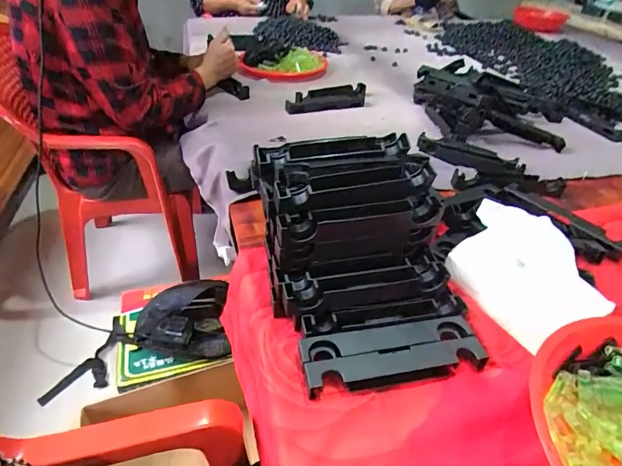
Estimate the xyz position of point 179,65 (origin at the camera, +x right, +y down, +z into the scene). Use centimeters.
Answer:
(-35.5, -45.2, 112.7)

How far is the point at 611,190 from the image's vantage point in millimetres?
789

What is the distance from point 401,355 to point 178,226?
85.9 centimetres

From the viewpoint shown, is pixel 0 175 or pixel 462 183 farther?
pixel 0 175

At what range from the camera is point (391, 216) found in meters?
0.487

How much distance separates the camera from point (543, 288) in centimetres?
47.6

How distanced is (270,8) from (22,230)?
138.1 centimetres

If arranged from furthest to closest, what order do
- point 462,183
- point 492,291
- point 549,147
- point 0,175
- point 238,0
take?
point 238,0 > point 0,175 > point 549,147 > point 462,183 > point 492,291

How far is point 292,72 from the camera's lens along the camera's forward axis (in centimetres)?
119.8

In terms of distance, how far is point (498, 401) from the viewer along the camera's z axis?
0.415 m

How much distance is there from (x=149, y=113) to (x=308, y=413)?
756 millimetres

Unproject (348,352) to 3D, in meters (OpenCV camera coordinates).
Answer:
(0.040, 0.127, 0.442)

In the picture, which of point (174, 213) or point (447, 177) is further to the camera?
point (174, 213)

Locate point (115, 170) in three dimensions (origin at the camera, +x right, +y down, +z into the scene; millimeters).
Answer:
(-457, -147, 977)

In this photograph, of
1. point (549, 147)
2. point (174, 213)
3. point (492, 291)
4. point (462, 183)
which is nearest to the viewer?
point (492, 291)

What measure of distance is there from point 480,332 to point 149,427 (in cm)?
37.4

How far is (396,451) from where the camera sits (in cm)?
38.1

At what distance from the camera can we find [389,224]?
49.4cm

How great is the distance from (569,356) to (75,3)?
37.16 inches

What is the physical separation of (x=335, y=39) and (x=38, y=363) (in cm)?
136.5

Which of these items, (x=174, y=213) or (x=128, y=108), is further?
(x=174, y=213)

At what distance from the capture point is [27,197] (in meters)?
1.334

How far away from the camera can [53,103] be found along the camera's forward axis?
2.977 feet
